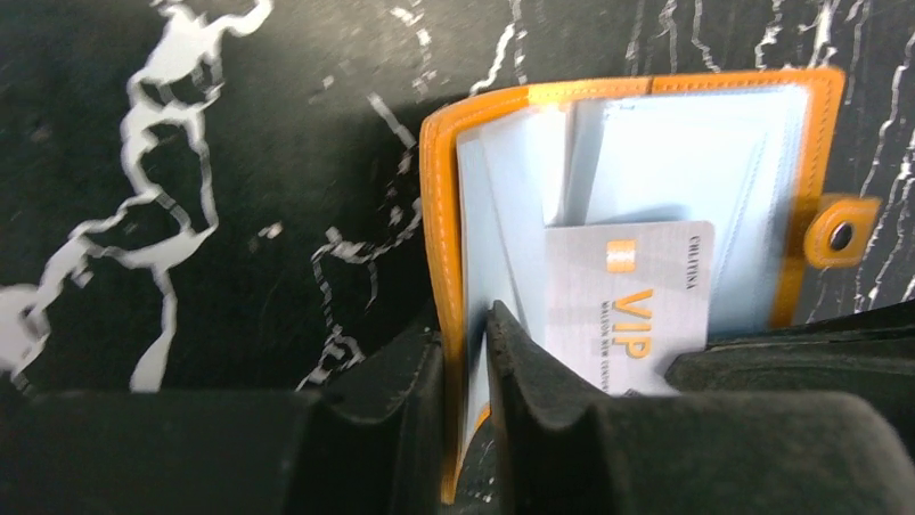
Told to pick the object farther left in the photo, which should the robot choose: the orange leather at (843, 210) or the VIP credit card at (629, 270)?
the VIP credit card
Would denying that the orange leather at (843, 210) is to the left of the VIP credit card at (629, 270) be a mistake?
no
